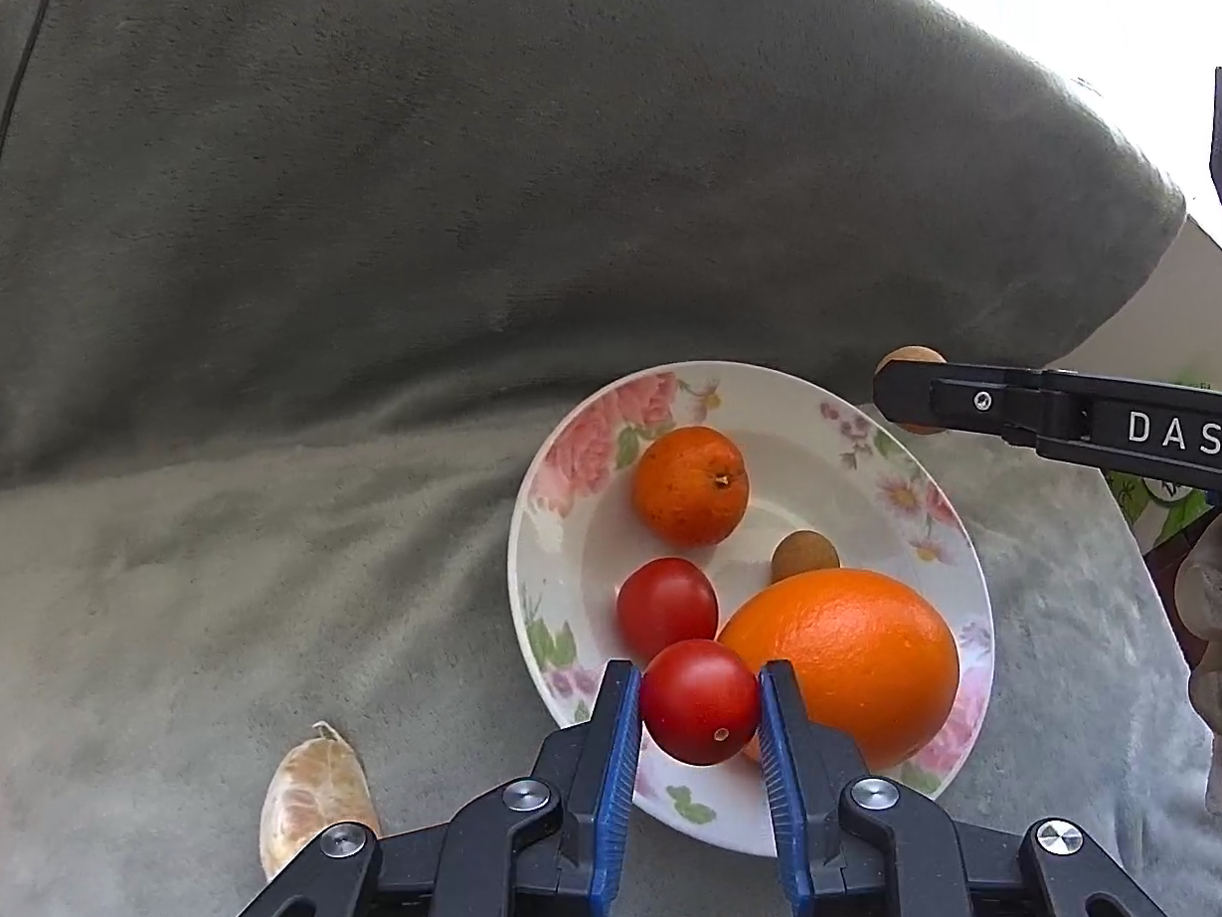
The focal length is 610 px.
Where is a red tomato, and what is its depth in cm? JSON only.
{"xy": [698, 687], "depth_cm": 10.9}
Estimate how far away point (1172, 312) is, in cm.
41.5
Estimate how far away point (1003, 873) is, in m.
0.06
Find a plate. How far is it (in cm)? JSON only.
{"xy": [824, 467], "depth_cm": 24.9}
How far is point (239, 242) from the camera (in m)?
0.14
